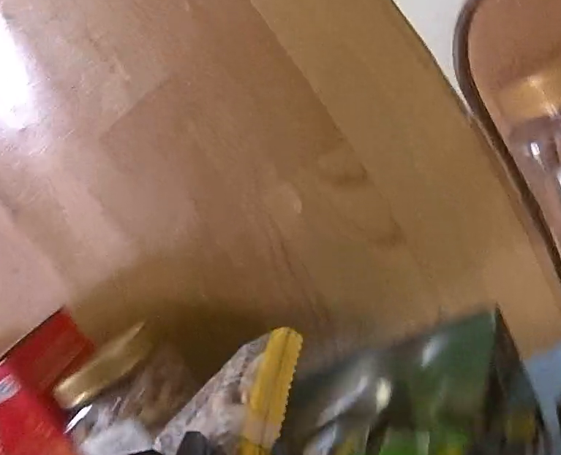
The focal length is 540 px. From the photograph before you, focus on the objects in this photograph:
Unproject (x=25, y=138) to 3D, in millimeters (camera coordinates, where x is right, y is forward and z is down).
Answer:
(-239, 476, -92)

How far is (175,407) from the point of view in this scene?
391 mm

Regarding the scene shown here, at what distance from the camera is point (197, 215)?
0.458m

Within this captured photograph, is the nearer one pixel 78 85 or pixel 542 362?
pixel 542 362

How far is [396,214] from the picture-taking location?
1.361ft

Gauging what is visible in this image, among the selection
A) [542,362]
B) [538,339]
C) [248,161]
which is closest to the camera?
[542,362]

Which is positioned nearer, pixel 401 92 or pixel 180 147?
pixel 401 92

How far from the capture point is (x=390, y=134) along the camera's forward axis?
398 millimetres

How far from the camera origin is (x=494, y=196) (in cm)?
39.1

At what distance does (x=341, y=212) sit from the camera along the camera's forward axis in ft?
1.397

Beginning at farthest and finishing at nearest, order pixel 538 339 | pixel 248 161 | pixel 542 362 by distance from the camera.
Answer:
pixel 248 161, pixel 538 339, pixel 542 362

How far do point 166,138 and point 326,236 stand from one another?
0.153m

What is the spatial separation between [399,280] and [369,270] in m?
0.026

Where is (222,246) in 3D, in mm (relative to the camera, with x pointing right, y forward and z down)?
(-49, 461, 16)

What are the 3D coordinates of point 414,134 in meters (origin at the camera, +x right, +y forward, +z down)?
(0.099, 0.393, -0.071)

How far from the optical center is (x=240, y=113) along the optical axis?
42.0 centimetres

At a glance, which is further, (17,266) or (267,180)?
(17,266)

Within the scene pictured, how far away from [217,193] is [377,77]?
0.159 m

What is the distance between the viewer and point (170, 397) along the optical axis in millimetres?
392

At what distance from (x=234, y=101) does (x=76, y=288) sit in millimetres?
252

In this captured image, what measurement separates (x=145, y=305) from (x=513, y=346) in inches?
13.72

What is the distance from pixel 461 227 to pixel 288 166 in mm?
141

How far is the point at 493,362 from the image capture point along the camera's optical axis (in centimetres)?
21.3
